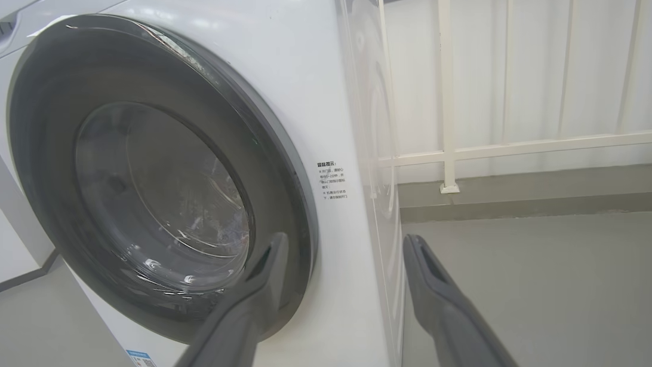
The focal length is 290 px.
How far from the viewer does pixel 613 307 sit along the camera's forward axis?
0.591 metres

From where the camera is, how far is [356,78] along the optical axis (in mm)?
313

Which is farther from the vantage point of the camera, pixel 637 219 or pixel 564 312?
pixel 637 219

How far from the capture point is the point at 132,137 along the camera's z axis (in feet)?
1.527

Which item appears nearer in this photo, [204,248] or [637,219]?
[204,248]

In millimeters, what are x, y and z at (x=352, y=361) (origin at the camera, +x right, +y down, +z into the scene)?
(41, 275, 435)

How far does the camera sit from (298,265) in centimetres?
34.9

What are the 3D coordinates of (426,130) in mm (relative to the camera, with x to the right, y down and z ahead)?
(375, -198, 1080)

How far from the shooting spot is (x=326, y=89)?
0.973 ft

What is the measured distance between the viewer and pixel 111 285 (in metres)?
0.479

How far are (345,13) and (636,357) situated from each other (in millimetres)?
768

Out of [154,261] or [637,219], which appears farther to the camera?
[637,219]

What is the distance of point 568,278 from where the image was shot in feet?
2.298

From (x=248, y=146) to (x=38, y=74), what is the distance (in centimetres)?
28.8

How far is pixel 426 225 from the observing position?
107.5 cm

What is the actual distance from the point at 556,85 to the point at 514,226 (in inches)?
19.15

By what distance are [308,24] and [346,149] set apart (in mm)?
125
